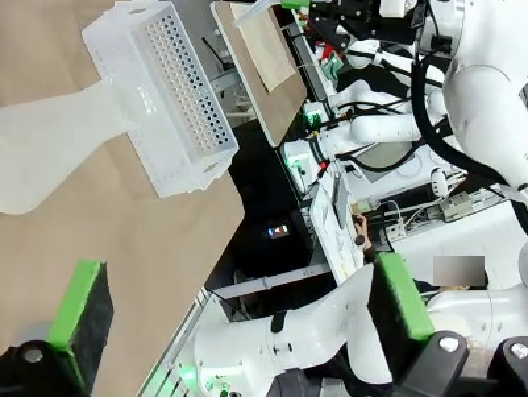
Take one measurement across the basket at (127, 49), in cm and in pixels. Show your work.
Actual size: about 28.9 cm
Edge pixels: (118, 2), (206, 187)
Apparent size = sqrt((206 - 118)^2 + (187 - 2)^2) = 205 px
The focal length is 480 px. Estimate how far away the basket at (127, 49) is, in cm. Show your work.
Depth = focal length * actual size / apparent size = 480 * 28.9 / 205 = 67.7 cm
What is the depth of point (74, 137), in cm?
38.2
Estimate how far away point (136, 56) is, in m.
0.640
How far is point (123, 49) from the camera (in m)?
0.634
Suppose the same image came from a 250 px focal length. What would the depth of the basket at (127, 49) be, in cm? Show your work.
Depth = focal length * actual size / apparent size = 250 * 28.9 / 205 = 35.2 cm
